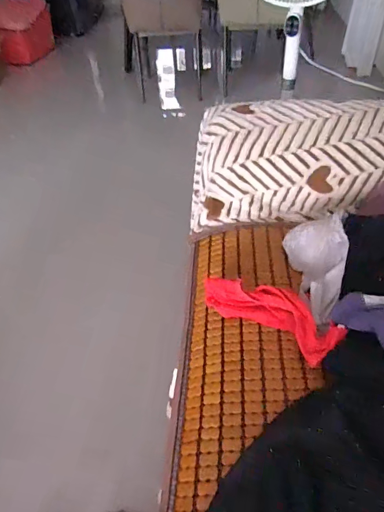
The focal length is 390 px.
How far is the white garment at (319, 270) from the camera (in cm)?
71.9
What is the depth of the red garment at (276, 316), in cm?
67.9
